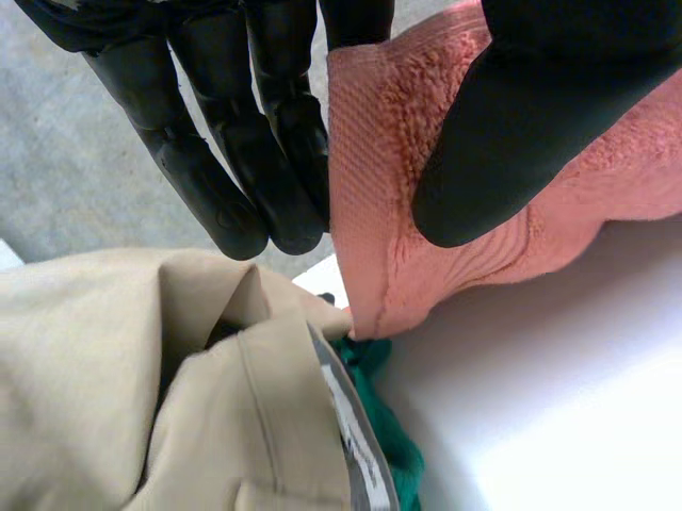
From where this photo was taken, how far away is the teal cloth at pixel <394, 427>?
0.261 metres

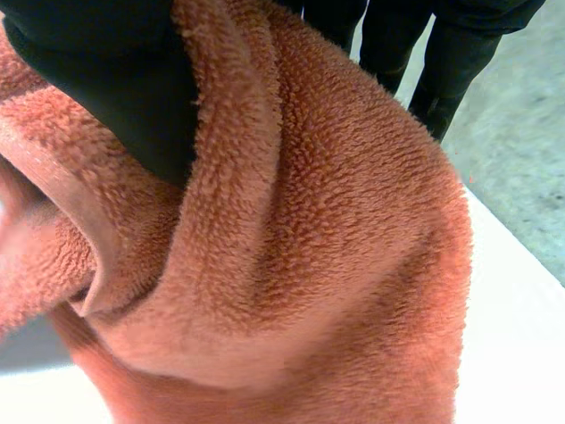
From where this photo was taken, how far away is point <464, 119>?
0.559 metres

